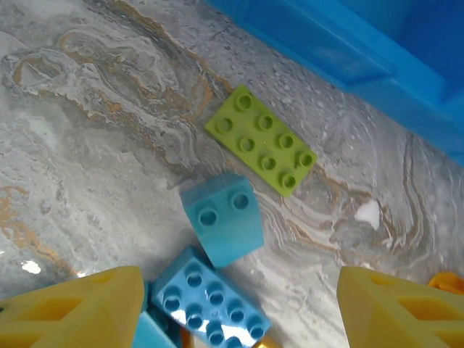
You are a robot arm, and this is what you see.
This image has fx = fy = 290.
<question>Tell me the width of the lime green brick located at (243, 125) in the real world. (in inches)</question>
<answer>About 1.2 inches across.</answer>
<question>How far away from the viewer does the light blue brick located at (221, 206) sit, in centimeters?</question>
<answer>It's roughly 12.7 centimeters from the lens.</answer>
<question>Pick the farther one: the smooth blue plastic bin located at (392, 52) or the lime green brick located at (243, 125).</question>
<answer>I'd go with the lime green brick.</answer>
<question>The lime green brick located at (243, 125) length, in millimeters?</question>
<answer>My estimate is 63 millimeters.</answer>
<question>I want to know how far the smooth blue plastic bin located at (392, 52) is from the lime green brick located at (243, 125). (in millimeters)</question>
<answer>Best guess: 76 millimeters.</answer>
